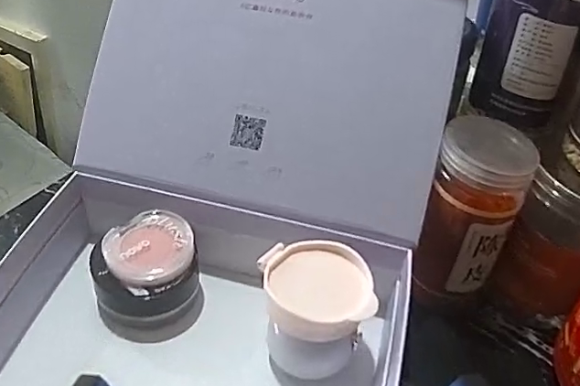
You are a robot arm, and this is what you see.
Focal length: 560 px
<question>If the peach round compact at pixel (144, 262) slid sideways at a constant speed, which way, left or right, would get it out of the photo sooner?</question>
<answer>left</answer>
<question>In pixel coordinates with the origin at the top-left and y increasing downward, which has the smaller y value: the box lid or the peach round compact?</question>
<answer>the box lid</answer>
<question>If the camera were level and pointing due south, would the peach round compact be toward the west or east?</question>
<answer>east</answer>
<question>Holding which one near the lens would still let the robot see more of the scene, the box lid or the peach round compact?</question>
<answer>the peach round compact</answer>
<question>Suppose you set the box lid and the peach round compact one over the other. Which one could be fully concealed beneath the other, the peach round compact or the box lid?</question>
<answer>the peach round compact</answer>
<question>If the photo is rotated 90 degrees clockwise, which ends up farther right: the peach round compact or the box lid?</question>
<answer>the box lid</answer>
